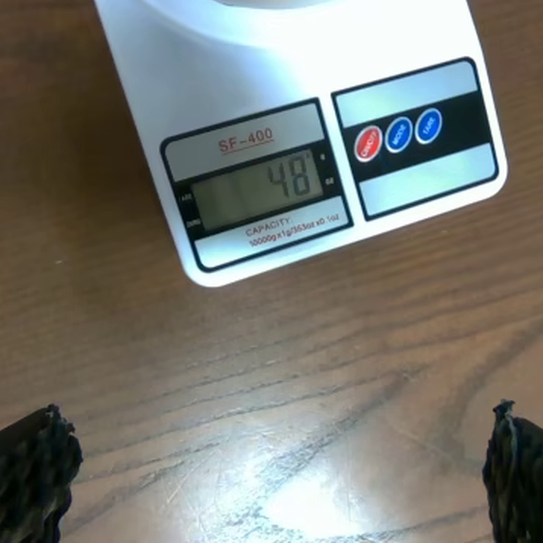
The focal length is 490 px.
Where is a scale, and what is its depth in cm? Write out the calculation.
Location: (314, 103)
Edges: (143, 146), (477, 39)
Apparent size = √((477 - 143)² + (146 - 39)²) = 351 px
Real size ≈ 15.1 cm
Distance from the camera = focal length × real size / apparent size = 490 × 15.1 / 351 = 21.1 cm
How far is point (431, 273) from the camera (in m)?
0.232
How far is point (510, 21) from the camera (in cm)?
24.2
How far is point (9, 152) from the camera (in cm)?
20.2
